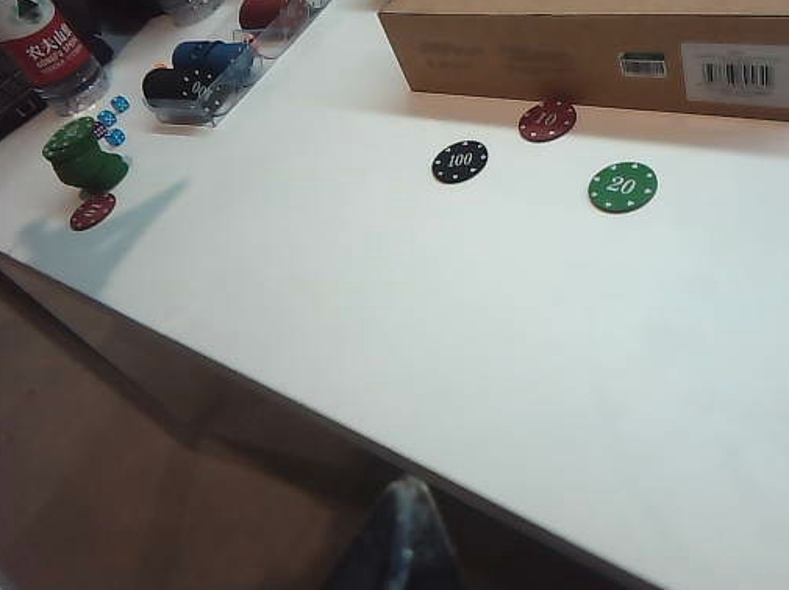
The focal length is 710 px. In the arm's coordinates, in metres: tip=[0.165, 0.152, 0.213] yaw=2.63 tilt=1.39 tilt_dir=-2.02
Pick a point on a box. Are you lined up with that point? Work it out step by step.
Box: at (621, 31)
Where the gripper would land if it went straight down: below the picture
Gap right in the picture ≈ 0.050 m
Gap up in the picture ≈ 0.331 m
Picture right, in the arm's axes = (cos(yaw), sin(yaw)) = (cos(2.63), sin(2.63)) = (-0.872, 0.490)
Picture up, in the arm's axes = (-sin(yaw), cos(yaw)) = (-0.490, -0.872)
Move = gap right × picture right + gap up × picture up = 0.050 × (-0.872, 0.490) + 0.331 × (-0.490, -0.872) = (-0.206, -0.264) m
New position = tip + move = (0.165, 0.152) + (-0.206, -0.264) = (-0.041, -0.112) m
Distance to move = √((-0.206)² + (-0.264)²) = 0.335 m
Lined up (within 0.02 m)? 0.335 ≥ 0.02, so no
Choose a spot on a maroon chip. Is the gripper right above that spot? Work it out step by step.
Maroon chip: at (546, 120)
Where the gripper would land if it went straight down: below the picture
Gap right in the picture ≈ -0.008 m
Gap up in the picture ≈ 0.339 m
Picture right, in the arm's axes = (cos(yaw), sin(yaw)) = (cos(2.63), sin(2.63)) = (-0.872, 0.490)
Picture up, in the arm's axes = (-sin(yaw), cos(yaw)) = (-0.490, -0.872)
Move = gap right × picture right + gap up × picture up = -0.008 × (-0.872, 0.490) + 0.339 × (-0.490, -0.872) = (-0.159, -0.300) m
New position = tip + move = (0.165, 0.152) + (-0.159, -0.300) = (0.006, -0.148) m
Distance to move = √((-0.159)² + (-0.300)²) = 0.340 m
Lined up (within 0.02 m)? 0.340 ≥ 0.02, so no
